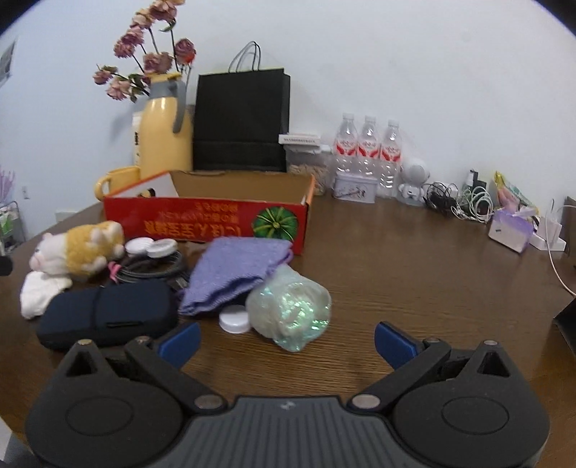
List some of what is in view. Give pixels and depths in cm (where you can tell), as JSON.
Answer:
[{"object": "purple knit cloth", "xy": [234, 270]}, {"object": "black cable coil", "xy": [151, 268]}, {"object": "white folded cloth", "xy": [36, 292]}, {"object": "plush hamster", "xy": [77, 248], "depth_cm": 23.1}, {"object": "red cardboard box", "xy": [205, 223], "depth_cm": 34.8}, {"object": "dark blue pouch", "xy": [107, 311], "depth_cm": 18.4}]

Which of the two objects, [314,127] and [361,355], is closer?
[361,355]

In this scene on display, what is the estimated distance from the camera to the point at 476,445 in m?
0.034

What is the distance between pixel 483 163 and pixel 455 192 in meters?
0.180

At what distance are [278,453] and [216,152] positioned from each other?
734mm

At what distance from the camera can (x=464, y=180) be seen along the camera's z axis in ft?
2.217

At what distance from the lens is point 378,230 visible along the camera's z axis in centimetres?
46.7

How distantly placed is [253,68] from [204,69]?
0.545ft

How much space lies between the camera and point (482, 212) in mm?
609

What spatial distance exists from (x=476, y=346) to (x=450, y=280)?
0.132 metres

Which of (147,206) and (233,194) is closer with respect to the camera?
(147,206)

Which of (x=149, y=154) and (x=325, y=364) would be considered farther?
(x=149, y=154)

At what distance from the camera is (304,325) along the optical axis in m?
0.190

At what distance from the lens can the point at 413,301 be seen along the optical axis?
27.4 centimetres

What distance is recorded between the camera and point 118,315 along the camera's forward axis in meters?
0.185

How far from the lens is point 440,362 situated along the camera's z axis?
7.2 centimetres

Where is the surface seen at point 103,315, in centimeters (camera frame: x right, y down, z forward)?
(-15.3, 4.6, 18.0)

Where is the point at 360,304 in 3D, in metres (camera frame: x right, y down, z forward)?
(0.075, 0.046, 0.268)
